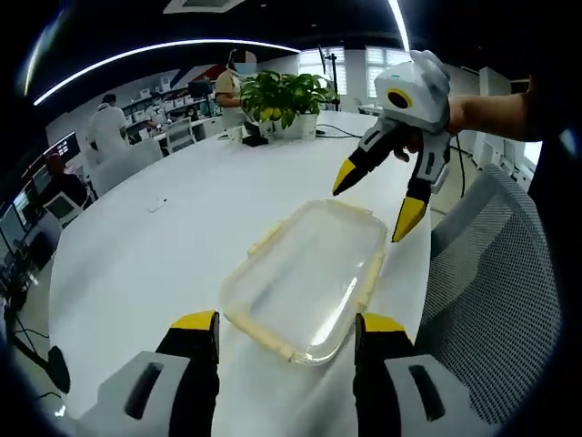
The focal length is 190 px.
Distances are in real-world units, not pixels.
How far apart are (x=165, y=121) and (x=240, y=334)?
5322 mm

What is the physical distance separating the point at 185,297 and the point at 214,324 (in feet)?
0.540

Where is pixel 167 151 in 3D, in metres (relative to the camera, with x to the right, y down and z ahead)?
(-1.931, -1.173, 2.490)

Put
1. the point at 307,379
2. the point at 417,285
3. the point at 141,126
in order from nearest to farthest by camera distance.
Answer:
the point at 307,379 → the point at 417,285 → the point at 141,126

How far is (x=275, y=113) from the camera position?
0.635 meters

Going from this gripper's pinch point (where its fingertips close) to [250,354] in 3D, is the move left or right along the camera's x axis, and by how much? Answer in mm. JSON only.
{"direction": "left", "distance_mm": 36}

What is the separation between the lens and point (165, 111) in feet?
12.358

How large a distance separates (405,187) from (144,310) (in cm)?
56.8

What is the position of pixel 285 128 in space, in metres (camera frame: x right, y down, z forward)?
(-0.009, -0.397, 0.730)

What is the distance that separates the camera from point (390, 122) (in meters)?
0.183

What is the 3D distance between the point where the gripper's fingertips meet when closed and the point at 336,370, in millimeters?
104

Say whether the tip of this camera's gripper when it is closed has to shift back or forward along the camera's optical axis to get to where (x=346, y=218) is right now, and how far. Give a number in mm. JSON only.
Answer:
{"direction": "forward", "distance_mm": 92}

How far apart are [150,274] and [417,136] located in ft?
1.406

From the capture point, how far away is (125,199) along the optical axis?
504 mm

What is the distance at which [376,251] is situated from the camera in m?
0.169

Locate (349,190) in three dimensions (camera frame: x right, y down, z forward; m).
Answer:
(0.132, -0.073, 0.394)

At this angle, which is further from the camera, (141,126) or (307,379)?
(141,126)

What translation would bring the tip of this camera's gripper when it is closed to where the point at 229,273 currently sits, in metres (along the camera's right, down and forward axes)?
(-0.077, 0.016, 0.123)

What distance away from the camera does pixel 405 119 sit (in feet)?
0.517

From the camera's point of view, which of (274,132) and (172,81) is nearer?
(274,132)

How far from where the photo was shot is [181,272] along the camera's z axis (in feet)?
0.821

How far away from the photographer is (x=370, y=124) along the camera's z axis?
1.062m

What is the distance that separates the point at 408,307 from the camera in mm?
181

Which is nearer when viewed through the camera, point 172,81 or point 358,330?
point 358,330

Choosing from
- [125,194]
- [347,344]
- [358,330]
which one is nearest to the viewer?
[358,330]

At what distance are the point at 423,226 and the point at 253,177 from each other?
1.335 feet

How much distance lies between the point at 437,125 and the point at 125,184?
3.462 ft
